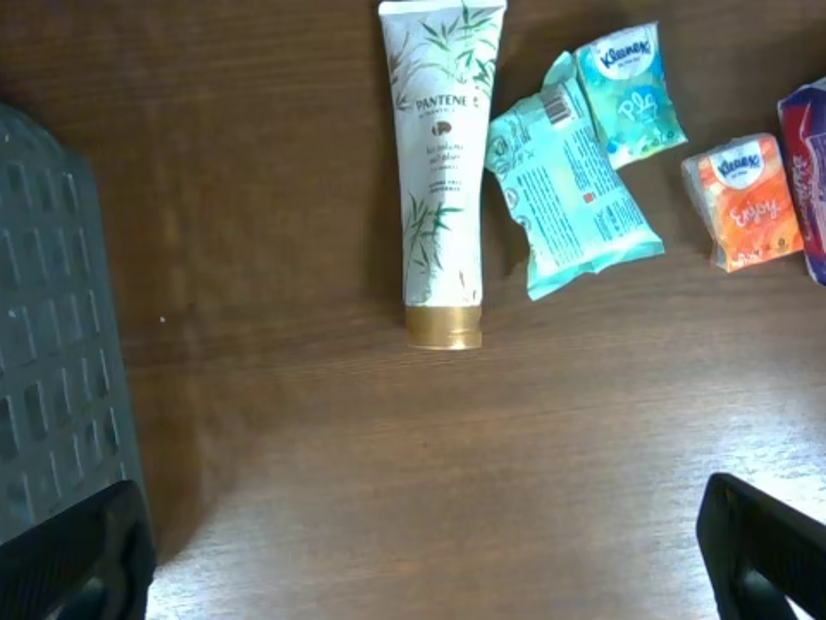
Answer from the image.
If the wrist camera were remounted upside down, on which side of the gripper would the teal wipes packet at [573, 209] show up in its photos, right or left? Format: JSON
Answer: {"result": "left"}
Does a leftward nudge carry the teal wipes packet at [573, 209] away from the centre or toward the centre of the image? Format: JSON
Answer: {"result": "toward the centre"}
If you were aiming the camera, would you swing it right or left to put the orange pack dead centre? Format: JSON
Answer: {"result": "right"}
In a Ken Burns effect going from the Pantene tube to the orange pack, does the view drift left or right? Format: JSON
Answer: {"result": "right"}
